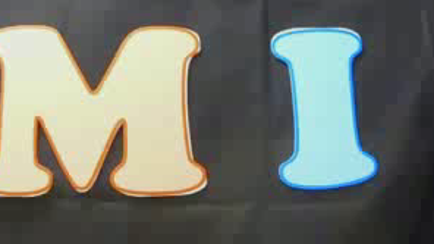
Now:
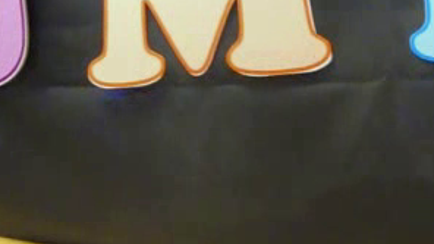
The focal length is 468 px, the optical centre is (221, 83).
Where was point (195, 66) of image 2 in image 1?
[80, 183]
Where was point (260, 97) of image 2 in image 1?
[138, 215]
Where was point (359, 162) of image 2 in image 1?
out of view
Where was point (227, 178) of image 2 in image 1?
out of view
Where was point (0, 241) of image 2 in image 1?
out of view
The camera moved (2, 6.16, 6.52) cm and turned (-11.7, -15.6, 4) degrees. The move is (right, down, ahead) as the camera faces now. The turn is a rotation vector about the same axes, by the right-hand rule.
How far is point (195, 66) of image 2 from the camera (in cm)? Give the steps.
Match in image 1: (80, 183)
Lens distortion: too large to triangulate
Depth ~ 66.0 cm
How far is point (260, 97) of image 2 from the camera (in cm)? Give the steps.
Match in image 1: (138, 215)
Lens distortion: too large to triangulate
Depth ~ 65.2 cm
